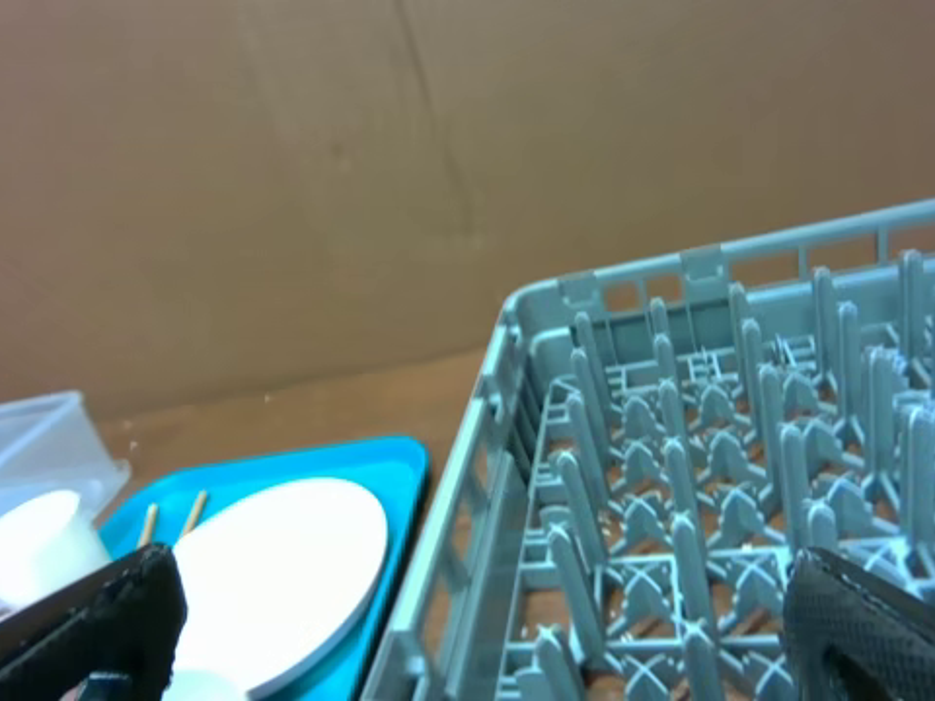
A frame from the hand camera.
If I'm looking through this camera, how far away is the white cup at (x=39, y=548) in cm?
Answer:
~41.3 centimeters.
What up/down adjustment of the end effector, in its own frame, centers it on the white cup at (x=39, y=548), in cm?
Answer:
Down: 22.1 centimeters.
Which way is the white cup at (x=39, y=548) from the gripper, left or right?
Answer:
Left.
